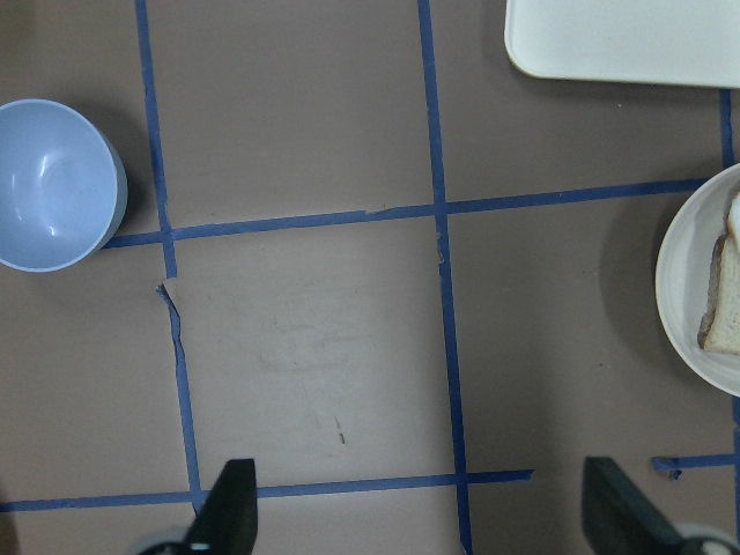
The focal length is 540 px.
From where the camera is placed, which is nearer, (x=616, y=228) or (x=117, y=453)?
(x=616, y=228)

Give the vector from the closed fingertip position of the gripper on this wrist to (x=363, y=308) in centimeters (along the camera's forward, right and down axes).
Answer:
(30.7, -2.1, -3.3)

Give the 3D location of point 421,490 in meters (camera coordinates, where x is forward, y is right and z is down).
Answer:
(0.477, 0.043, 0.188)

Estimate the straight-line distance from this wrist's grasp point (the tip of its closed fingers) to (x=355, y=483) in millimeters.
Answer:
344

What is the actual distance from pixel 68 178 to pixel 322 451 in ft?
1.067

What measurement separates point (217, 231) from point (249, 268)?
4.2 centimetres

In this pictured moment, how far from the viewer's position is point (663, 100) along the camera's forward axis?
0.444 meters

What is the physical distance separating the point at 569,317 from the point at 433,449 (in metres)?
0.165

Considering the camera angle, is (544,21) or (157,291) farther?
(157,291)

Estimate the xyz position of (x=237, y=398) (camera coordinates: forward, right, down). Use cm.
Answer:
(47.8, -12.1, 10.6)

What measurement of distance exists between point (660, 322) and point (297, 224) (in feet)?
1.056

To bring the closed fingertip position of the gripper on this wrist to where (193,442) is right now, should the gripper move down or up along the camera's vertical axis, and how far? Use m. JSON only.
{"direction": "down", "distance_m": 0.089}

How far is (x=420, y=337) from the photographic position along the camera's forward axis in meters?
0.467

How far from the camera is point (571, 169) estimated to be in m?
0.451

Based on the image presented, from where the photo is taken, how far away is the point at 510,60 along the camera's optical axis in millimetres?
447

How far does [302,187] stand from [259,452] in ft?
0.783

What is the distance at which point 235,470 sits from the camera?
0.455ft

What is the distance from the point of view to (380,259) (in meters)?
0.463

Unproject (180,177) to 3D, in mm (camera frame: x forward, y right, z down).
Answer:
(466, -167, -89)

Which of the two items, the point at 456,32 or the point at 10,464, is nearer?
the point at 456,32

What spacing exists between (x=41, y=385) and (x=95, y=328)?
0.075 meters

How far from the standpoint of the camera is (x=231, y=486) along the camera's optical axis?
0.130 m

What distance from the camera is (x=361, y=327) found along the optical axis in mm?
469

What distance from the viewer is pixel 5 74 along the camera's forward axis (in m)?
0.466

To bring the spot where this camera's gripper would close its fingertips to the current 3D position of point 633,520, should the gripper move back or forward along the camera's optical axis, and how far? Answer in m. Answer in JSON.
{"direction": "back", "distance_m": 0.044}
